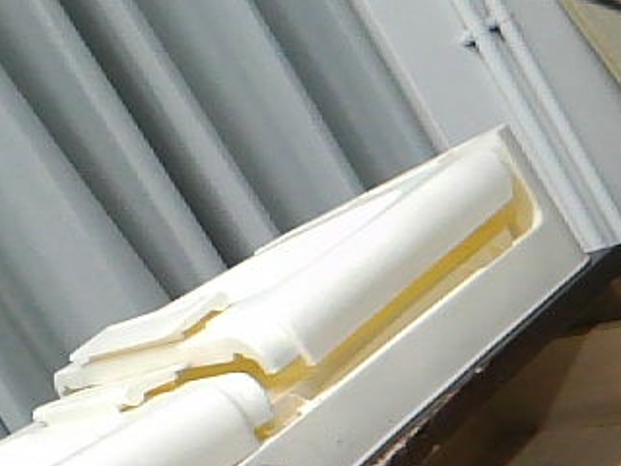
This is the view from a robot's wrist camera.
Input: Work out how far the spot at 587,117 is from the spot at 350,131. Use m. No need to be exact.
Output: approx. 0.33 metres
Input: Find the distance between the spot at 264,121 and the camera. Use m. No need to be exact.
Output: approx. 0.99 metres
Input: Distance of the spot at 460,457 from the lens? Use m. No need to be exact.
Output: approx. 0.48 metres
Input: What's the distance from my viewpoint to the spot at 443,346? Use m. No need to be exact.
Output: approx. 0.36 metres
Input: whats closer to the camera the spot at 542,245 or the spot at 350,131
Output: the spot at 542,245
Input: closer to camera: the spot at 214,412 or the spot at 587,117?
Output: the spot at 214,412
